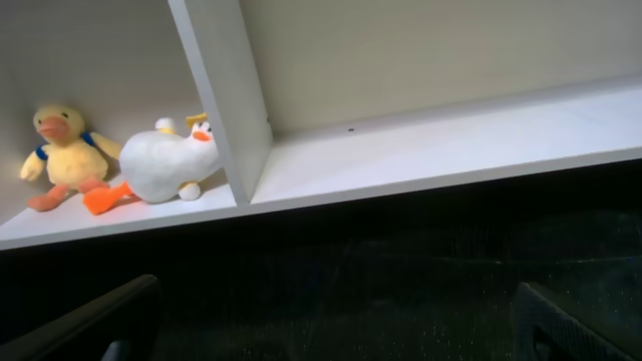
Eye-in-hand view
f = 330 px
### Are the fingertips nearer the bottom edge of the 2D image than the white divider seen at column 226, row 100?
yes

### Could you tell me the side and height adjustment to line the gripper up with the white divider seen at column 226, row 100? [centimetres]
left: 8.9 centimeters and up: 0.2 centimeters

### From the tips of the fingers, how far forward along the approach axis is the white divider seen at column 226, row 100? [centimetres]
22.6 centimeters

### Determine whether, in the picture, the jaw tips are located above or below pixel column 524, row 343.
above

